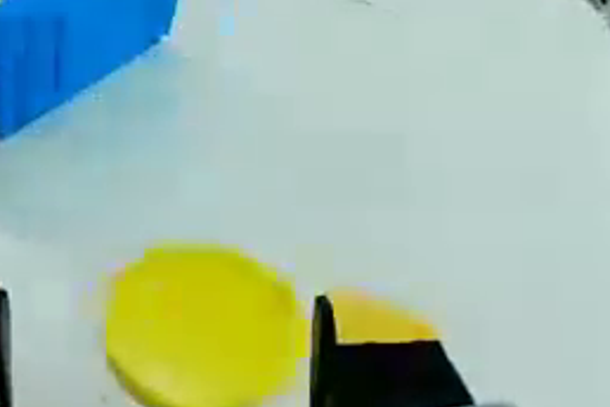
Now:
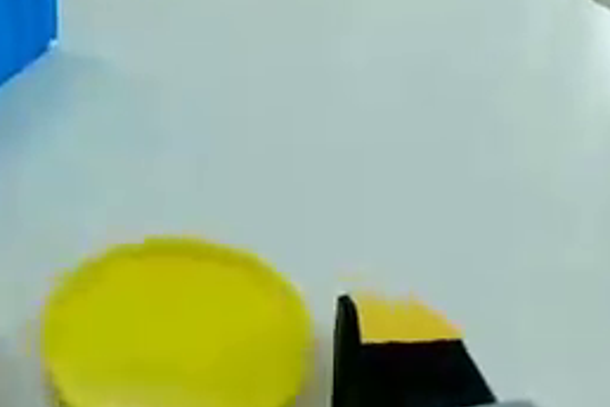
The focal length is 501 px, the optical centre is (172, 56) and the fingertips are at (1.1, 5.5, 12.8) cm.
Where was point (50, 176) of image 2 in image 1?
[140, 168]
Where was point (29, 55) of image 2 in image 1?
[143, 46]
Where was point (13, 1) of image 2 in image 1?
[137, 3]
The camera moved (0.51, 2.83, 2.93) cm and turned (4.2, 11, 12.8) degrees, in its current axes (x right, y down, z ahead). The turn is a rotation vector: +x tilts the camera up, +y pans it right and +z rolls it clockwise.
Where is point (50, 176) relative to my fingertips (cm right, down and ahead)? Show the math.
Match in image 1: (140, 168)
Lens distortion: small
With the camera's turn undone = (140, 168) rotated by (-4.2, -11, -12.8) degrees = (72, 226)
Disparity in y = 226 - 176 = 50 px
Pixels from centre = 226 - 56 = 170 px
Depth = (focal length * move down - pixels from centre * move ahead) / disparity = (501 * 2.83 - 170 * 2.93) / 50 = (1417.83 - 498.1) / 50 = 919.73 / 50 = 18.4 cm
Right of the camera: about -4.7 cm
Down from the camera: about 4.6 cm
From the fingertips = (right, down, depth) - fingertips = (-4.7, 4.6, 18.4) - (1.1, 5.5, 12.8) = (-5.8, -0.9, 5.6) cm
Between the fingers? no
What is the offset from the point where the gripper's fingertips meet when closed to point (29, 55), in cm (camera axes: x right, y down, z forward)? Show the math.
Match in image 1: (143, 46)
Lens distortion: small
With the camera's turn undone = (143, 46) rotated by (-4.2, -11, -12.8) degrees = (47, 101)
Disparity in y = 101 - 55 = 46 px
Pixels from centre = 101 - 56 = 45 px
Depth = (focal length * move down - pixels from centre * move ahead) / disparity = (501 * 2.83 - 45 * 2.93) / 46 = (1417.83 - 131.85) / 46 = 1285.98 / 46 = 28.0 cm
Right of the camera: about -8.3 cm
Down from the camera: about 0.0 cm
From the fingertips = (right, down, depth) - fingertips = (-8.3, 0.0, 28.0) - (1.1, 5.5, 12.8) = (-9.4, -5.5, 15.2) cm
Between the fingers? no
